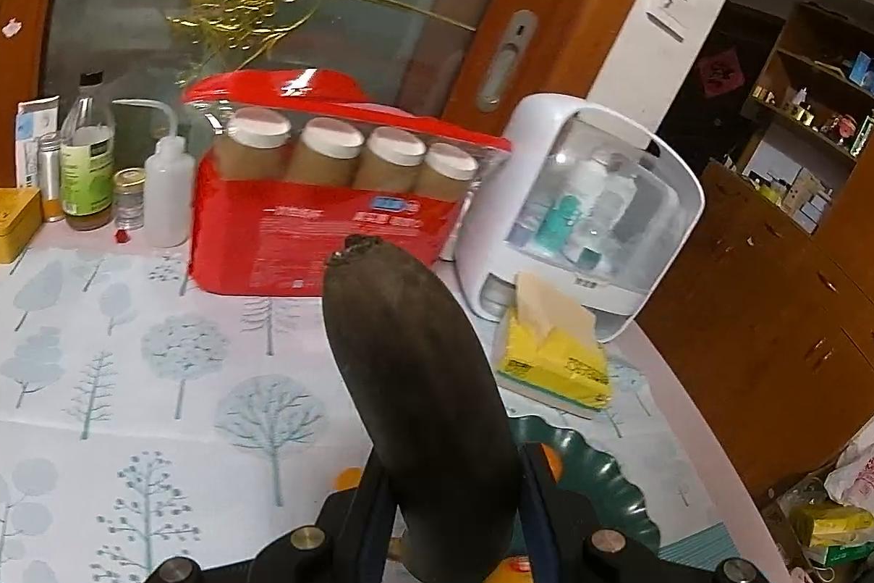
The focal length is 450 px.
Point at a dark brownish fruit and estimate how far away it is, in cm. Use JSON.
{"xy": [406, 350], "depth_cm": 8.9}
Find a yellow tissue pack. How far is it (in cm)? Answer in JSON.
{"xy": [547, 353], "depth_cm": 46.6}
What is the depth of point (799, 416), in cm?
137.3
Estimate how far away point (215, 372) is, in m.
0.357
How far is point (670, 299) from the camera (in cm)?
205.6
